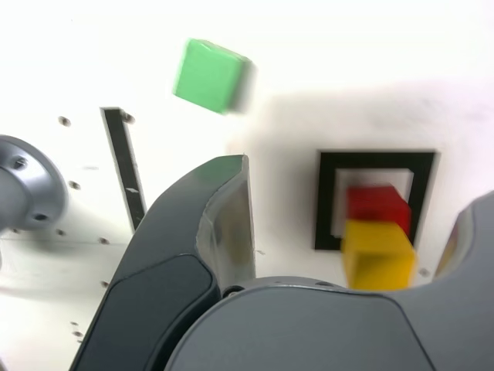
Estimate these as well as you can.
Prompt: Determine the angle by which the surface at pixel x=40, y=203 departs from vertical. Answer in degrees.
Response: ~57°

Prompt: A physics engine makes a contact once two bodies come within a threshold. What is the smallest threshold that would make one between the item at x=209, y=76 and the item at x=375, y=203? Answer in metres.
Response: ~0.123 m

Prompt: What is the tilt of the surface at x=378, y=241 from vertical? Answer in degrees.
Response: ~1°

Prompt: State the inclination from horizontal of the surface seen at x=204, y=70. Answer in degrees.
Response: ~0°

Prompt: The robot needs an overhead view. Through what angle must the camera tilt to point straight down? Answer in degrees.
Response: ~27°

